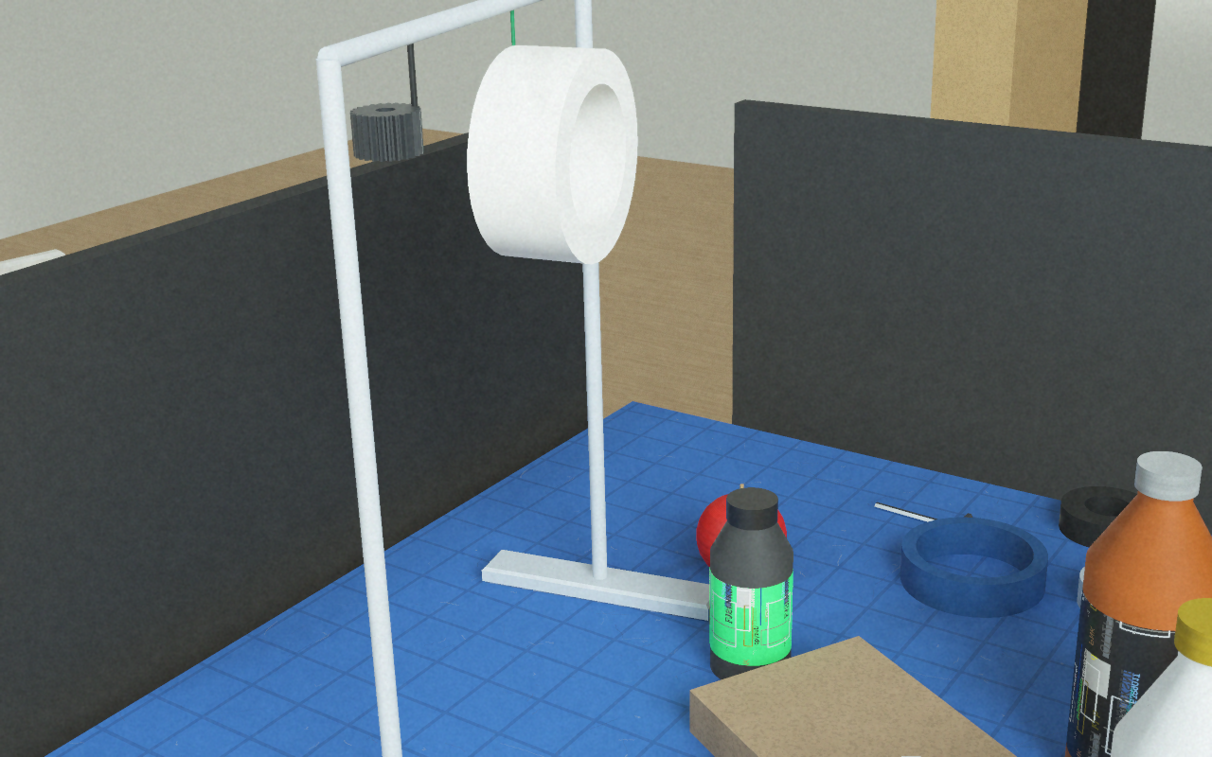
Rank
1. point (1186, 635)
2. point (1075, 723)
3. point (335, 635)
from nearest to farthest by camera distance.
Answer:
point (1186, 635) < point (1075, 723) < point (335, 635)

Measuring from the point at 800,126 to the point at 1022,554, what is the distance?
50.0 cm

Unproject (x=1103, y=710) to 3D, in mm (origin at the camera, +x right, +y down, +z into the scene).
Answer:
(253, 169, 763)

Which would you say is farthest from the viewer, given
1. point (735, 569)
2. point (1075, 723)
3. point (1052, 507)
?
point (1052, 507)

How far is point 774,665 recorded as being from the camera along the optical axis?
858 millimetres

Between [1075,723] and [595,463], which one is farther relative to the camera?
[595,463]

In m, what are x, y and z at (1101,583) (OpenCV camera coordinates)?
(0.247, 0.102, 0.746)

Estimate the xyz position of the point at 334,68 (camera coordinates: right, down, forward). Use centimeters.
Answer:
(-11.1, -12.7, 61.3)

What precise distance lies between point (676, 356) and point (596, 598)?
3.111 m

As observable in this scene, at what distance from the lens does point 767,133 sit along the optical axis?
1.374 metres

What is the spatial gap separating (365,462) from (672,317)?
3722 millimetres

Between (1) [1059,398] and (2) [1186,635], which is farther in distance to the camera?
(1) [1059,398]

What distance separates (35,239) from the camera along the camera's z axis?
532.5cm

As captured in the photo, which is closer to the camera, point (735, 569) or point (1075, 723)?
point (1075, 723)

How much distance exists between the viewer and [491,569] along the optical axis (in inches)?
39.73

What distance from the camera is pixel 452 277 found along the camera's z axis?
1.135 metres

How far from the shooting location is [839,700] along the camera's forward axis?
2.703 ft

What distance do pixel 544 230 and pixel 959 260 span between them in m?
0.653

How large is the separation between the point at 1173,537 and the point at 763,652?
253 mm

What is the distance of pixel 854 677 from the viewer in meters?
0.845

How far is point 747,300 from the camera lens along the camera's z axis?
1445mm

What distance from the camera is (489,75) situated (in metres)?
0.752

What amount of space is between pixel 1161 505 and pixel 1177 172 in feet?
1.747
